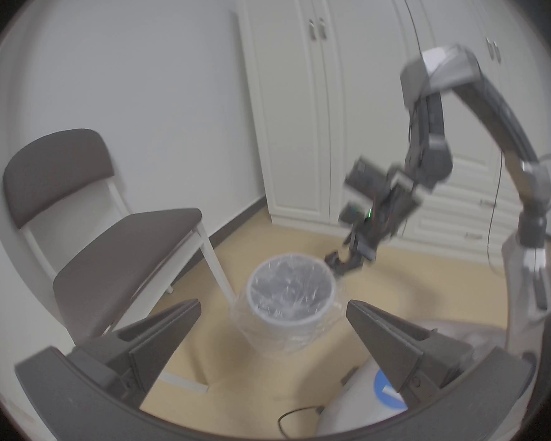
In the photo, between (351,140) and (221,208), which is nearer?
(351,140)

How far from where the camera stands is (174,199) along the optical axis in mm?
698

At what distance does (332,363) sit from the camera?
375 millimetres

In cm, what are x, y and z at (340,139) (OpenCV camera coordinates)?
(28.8, -35.6, 64.1)

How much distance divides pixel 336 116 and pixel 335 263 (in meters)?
0.604

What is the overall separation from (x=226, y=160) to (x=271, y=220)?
0.506 meters

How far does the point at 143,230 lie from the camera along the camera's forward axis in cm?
33.0

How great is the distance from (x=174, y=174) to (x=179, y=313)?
30.96 inches

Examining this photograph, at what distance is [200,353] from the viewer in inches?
16.83

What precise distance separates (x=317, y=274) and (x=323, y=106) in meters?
0.674

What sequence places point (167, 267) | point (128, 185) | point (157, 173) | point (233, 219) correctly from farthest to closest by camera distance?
point (233, 219), point (157, 173), point (128, 185), point (167, 267)

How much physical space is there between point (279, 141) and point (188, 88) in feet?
1.812

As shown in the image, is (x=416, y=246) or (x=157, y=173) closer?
(x=157, y=173)

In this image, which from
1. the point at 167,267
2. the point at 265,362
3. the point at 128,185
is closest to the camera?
the point at 167,267

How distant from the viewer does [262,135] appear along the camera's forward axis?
81.2 cm

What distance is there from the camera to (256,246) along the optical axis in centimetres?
93.6

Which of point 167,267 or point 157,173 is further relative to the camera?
point 157,173

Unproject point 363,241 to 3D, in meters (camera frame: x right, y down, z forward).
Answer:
(0.154, 0.036, 0.260)

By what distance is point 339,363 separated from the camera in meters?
0.371

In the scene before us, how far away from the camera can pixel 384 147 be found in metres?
0.567

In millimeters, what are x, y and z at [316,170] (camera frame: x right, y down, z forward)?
(202, -251, 772)

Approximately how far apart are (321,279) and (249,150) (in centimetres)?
101.9

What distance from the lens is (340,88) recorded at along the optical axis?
527 mm
